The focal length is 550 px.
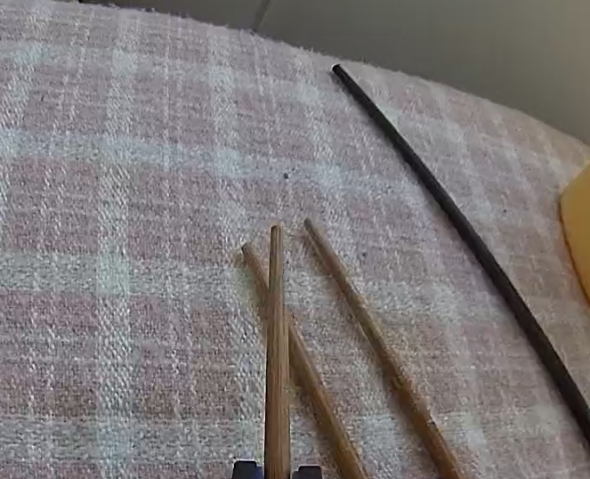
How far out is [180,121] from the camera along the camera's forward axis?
0.702 feet

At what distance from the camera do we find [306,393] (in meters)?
0.167

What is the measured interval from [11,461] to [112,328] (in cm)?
5.0

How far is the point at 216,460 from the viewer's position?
146 mm

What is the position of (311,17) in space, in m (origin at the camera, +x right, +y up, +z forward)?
(0.016, 0.198, 0.460)

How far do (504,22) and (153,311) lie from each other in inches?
14.66

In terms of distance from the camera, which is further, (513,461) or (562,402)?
(562,402)

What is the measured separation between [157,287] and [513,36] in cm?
36.8

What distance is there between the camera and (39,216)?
16.9 centimetres

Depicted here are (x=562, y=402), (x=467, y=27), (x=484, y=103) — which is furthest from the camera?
(x=467, y=27)

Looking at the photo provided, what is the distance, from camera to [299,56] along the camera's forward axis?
270 millimetres

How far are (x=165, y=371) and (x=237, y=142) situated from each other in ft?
0.332

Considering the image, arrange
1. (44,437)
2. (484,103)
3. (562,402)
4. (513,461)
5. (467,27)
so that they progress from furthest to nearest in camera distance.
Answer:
(467,27)
(484,103)
(562,402)
(513,461)
(44,437)

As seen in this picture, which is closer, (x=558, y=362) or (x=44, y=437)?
(x=44, y=437)

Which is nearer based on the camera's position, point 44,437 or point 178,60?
point 44,437

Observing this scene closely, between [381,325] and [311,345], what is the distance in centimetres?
3.0

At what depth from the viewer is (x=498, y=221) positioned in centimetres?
25.5

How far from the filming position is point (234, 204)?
7.88 inches

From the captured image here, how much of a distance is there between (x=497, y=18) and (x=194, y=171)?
32.0cm

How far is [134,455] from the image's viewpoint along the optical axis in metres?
0.138

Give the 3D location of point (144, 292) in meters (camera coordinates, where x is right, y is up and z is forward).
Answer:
(-0.047, -0.016, 0.167)

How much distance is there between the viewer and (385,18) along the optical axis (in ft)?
1.432

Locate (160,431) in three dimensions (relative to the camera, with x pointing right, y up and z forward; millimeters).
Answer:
(-38, -53, 145)
